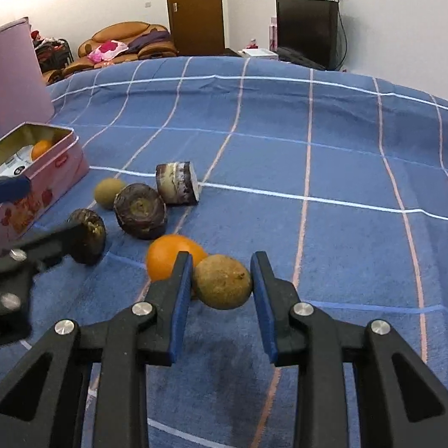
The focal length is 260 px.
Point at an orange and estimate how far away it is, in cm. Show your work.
Location: (163, 251)
Endpoints: (146, 265), (197, 242)
Apparent size = √((197 - 146)² + (265 - 242)²) = 56 px
Actual size ≈ 3.2 cm
Depth = focal length × actual size / apparent size = 260 × 3.2 / 56 = 14.9 cm
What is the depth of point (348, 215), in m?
0.19
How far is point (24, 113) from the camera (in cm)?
35.8
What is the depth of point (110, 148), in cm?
29.1
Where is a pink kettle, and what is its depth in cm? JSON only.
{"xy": [15, 96], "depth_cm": 33.1}
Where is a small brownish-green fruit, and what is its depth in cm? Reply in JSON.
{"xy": [222, 282], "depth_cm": 10.2}
